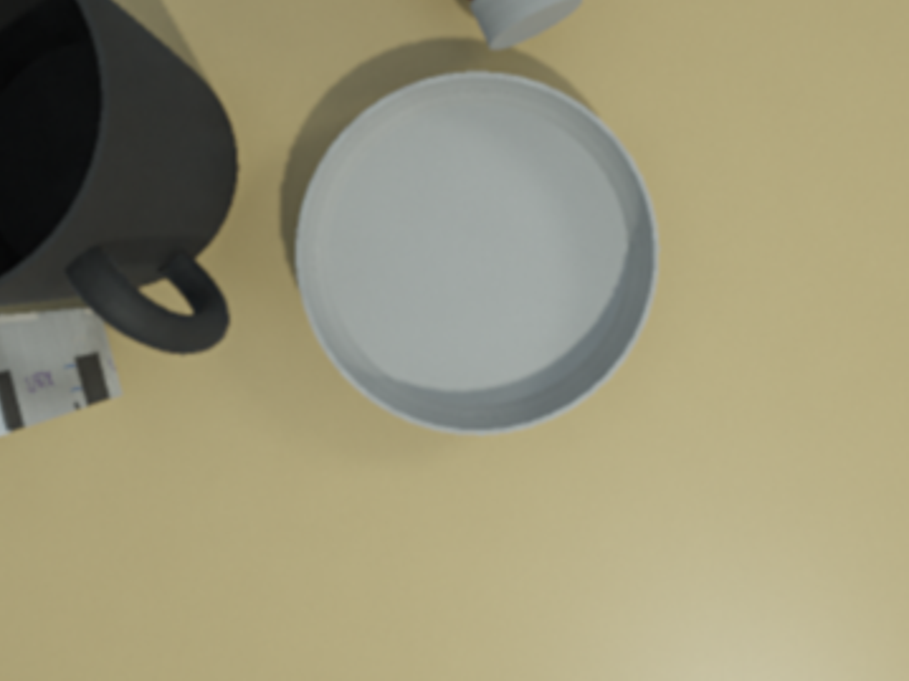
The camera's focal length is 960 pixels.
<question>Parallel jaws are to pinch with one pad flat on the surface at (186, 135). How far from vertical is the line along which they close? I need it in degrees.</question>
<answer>88</answer>
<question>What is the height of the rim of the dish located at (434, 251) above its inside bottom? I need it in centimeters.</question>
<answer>1.5</answer>
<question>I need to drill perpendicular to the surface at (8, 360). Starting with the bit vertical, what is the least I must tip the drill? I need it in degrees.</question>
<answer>90</answer>
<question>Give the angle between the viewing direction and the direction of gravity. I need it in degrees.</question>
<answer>4</answer>
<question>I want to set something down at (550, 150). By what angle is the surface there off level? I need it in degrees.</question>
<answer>0</answer>
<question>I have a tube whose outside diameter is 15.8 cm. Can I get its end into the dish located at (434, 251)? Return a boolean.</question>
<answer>False</answer>
